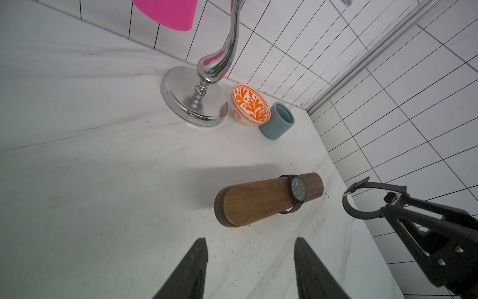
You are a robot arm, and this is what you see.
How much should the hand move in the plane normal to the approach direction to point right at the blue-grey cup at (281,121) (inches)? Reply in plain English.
Move the gripper 3.5 inches to the right and 1.8 inches down.
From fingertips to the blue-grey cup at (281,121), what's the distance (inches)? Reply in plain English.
Approximately 14.4 inches.
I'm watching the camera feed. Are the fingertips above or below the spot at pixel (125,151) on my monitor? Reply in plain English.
In the photo, the fingertips are below the spot at pixel (125,151).
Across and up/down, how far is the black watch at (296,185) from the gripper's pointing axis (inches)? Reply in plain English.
Aligning the claw with the black watch at (296,185) in gripper coordinates takes 3.4 inches to the right and 3.8 inches down.
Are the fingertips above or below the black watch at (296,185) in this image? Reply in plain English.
The fingertips appear below the black watch at (296,185) in the image.
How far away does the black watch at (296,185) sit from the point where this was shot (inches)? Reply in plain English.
Around 11.6 inches.
